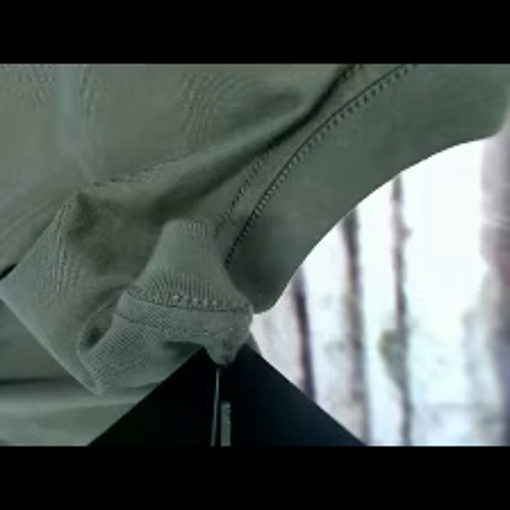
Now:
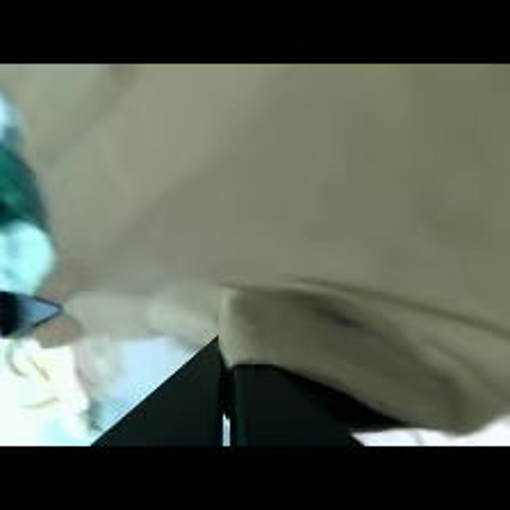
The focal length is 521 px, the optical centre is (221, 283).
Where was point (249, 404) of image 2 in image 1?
on the gripper
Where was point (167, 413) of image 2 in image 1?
on the gripper
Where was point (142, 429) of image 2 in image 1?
on the gripper
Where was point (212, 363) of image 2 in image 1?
on the gripper
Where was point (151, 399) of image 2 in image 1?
on the gripper
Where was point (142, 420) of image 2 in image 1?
on the gripper
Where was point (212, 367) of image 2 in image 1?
on the gripper
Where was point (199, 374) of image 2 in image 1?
on the gripper
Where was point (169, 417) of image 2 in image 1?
on the gripper
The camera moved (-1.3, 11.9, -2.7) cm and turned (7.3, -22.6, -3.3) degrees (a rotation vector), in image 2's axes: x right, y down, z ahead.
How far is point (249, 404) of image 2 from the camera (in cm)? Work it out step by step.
Same point in image 1: it moves with the camera, so can't triangulate
Depth by eye ≈ 14.4 cm
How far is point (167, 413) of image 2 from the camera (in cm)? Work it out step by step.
Same point in image 1: it moves with the camera, so can't triangulate
Depth by eye ≈ 13.5 cm
